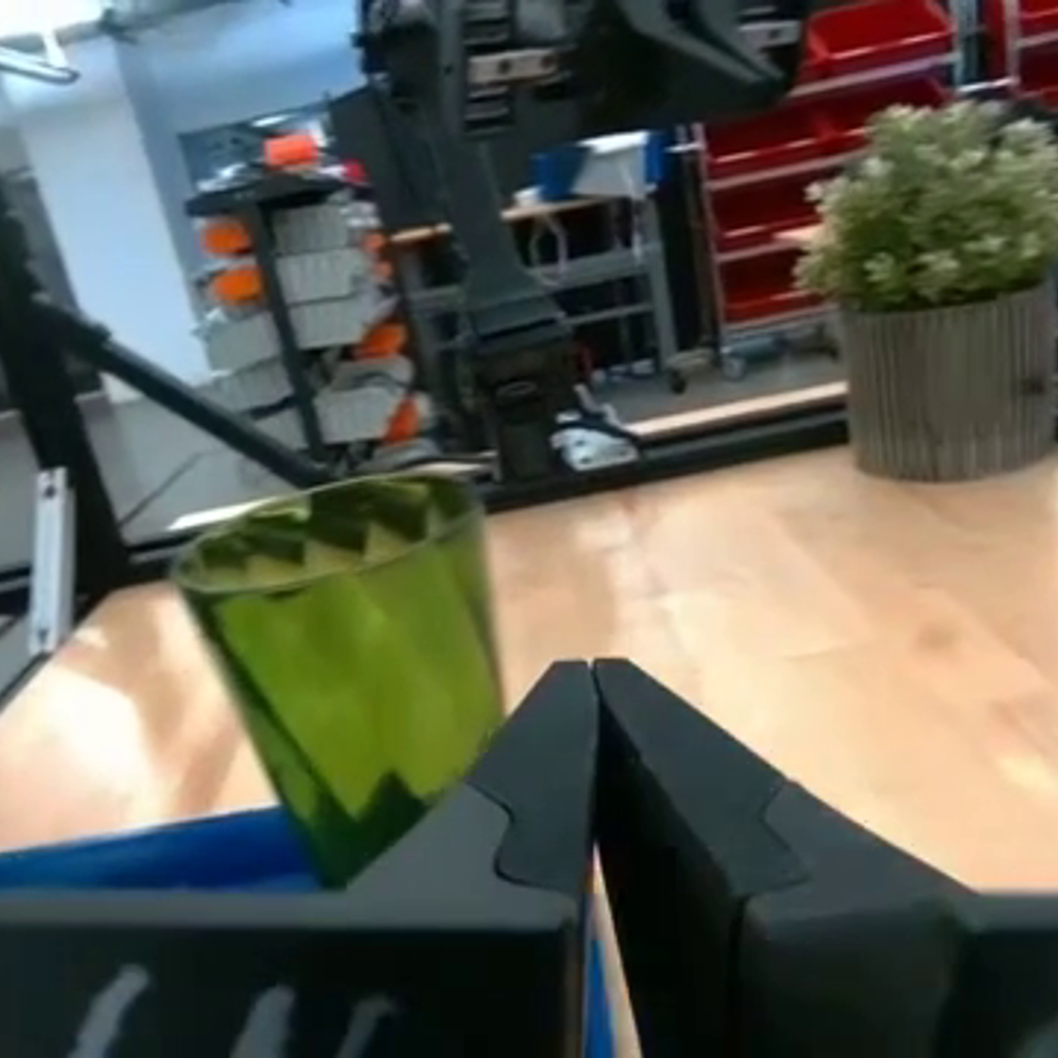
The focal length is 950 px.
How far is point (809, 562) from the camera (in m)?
0.482
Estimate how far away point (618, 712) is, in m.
0.089
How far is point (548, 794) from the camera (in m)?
0.071
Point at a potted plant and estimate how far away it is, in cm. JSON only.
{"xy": [953, 210], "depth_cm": 56.3}
